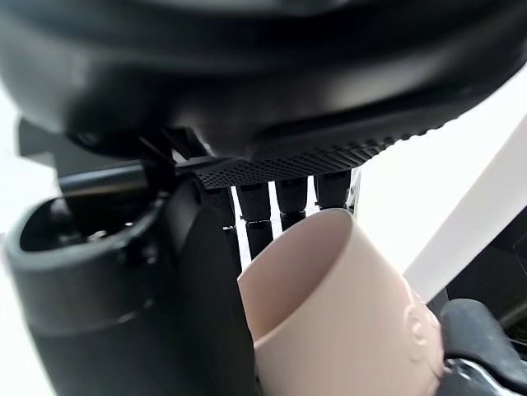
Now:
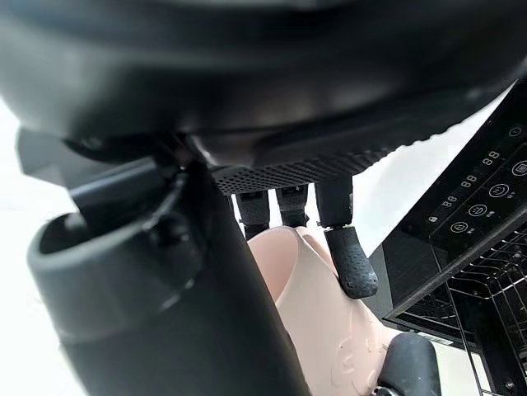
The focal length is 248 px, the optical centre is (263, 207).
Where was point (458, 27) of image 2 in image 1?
on the gripper
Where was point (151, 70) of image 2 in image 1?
on the gripper
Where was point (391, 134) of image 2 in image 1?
on the gripper
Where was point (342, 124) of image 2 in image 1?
on the gripper
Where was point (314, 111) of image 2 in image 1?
on the gripper
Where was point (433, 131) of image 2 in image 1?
on the gripper
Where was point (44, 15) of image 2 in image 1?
on the gripper
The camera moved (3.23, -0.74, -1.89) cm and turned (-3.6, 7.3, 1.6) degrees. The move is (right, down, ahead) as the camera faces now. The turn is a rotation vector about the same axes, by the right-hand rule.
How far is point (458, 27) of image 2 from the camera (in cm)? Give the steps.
Same point in image 1: it moves with the camera, so can't triangulate
Depth by eye ≈ 4.5 cm
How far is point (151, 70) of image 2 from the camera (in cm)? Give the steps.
Same point in image 1: it moves with the camera, so can't triangulate
Depth by eye ≈ 4.5 cm
